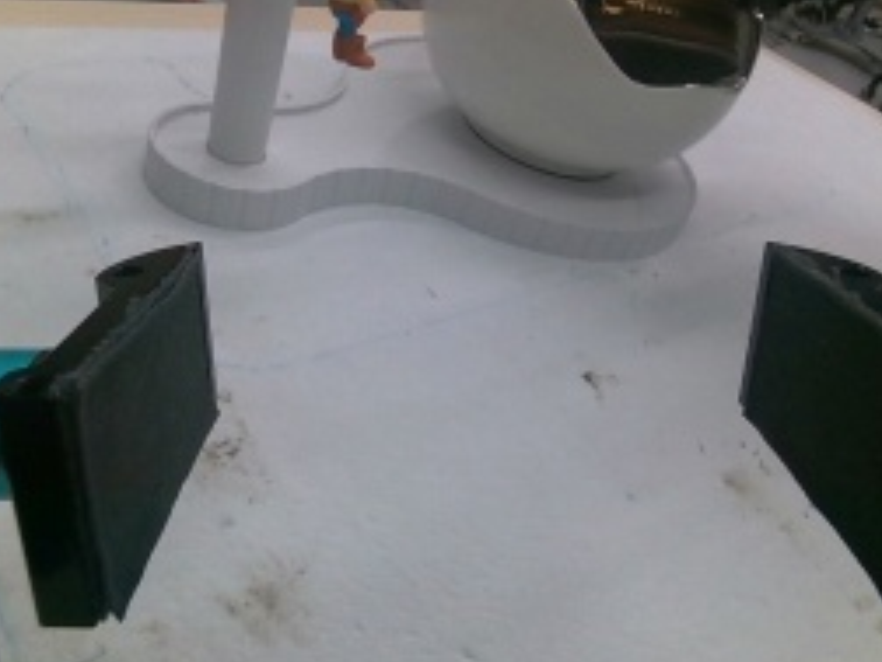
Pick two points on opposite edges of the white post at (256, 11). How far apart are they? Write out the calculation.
Real span ≈ 1.9 cm
Endpoints: (229, 8), (292, 17)
Span in the image = √((292 − 229)² + (17 − 8)²) = 64 px
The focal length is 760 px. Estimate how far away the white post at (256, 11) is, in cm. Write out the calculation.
Distance = focal length × real span / span in the image = 760 × 1.9 / 64 = 22.6 cm
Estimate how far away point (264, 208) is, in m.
0.249
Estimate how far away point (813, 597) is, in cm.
19.8
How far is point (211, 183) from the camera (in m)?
0.241
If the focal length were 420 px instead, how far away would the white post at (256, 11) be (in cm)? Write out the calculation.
Distance = focal length × real span / span in the image = 420 × 1.9 / 64 = 12.5 cm
